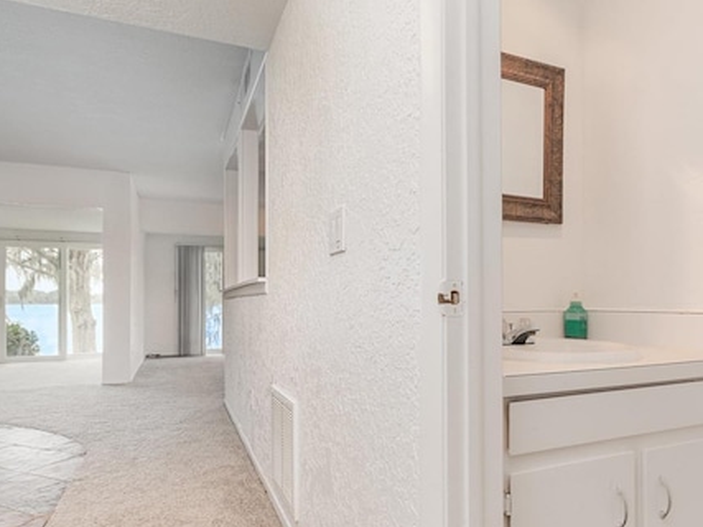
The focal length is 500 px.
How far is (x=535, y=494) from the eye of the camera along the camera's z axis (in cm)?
96

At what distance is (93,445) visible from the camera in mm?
3281

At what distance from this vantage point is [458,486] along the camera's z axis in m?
0.80

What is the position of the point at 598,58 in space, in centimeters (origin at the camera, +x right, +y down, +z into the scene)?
(96, -79, 188)

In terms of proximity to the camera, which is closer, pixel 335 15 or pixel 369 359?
pixel 369 359

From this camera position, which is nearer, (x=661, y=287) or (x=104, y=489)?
(x=661, y=287)

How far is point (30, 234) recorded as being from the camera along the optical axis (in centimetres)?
851

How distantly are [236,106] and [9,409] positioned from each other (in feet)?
10.9

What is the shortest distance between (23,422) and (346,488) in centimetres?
376

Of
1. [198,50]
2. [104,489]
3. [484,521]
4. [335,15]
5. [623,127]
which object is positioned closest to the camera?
[484,521]

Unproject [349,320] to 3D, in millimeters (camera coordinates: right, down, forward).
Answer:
(-1, 148, 1285)

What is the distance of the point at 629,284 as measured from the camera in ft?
5.66

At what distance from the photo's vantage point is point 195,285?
863cm

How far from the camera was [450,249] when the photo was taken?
82cm

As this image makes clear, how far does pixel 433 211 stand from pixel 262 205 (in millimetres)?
2542

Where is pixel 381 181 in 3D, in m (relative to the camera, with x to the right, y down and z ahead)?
(0.07, -0.18, 1.10)

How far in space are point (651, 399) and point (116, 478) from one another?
2.57 m

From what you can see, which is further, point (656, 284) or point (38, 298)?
point (38, 298)

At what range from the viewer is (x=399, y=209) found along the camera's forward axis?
1.01 m

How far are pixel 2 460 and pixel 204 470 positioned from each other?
1273mm

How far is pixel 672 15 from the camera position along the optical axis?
5.33ft

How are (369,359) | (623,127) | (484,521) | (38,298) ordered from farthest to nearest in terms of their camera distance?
(38,298) → (623,127) → (369,359) → (484,521)

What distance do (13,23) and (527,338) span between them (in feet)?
10.2
